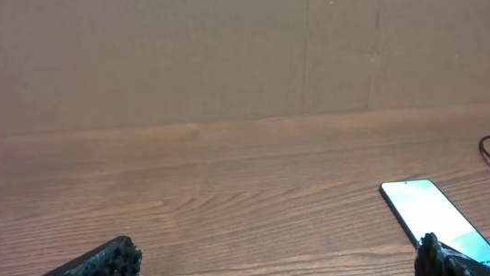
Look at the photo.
**Question:** How far do I shift left or right to line up with the phone at (427, 214)?
A: 17 centimeters to the right
B: 17 centimeters to the left
**Answer:** A

**Question:** if the hand moves 30 centimeters straight ahead, does it still fall short of the phone at (427, 214)
A: No
B: Yes
**Answer:** A

